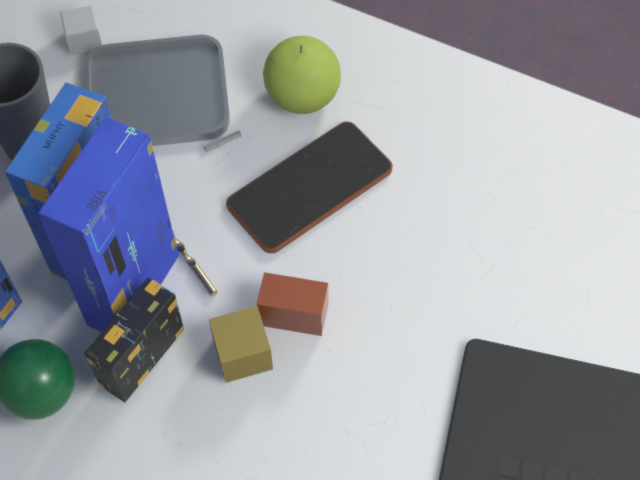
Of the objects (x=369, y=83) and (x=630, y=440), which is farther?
(x=369, y=83)

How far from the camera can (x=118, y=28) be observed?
1167mm

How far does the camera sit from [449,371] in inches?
38.58

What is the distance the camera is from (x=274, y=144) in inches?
43.15

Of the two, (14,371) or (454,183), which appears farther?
(454,183)

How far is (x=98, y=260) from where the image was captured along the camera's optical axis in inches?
34.27

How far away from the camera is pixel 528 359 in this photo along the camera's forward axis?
0.972 metres

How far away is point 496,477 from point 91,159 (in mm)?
408

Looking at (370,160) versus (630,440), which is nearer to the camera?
(630,440)

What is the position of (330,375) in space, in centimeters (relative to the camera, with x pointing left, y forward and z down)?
(-0.9, 97.9, 11.6)

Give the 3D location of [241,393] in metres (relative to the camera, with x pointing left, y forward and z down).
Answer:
(0.067, 0.971, 0.131)

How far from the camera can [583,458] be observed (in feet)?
3.047

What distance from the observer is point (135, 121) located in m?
1.107

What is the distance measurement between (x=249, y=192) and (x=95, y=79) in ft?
0.681

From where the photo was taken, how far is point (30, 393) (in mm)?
911

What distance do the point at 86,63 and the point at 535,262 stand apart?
1.572 ft

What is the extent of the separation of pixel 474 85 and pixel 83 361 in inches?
18.22

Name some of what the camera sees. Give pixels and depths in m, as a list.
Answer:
- tray (163,86): 1.127 m
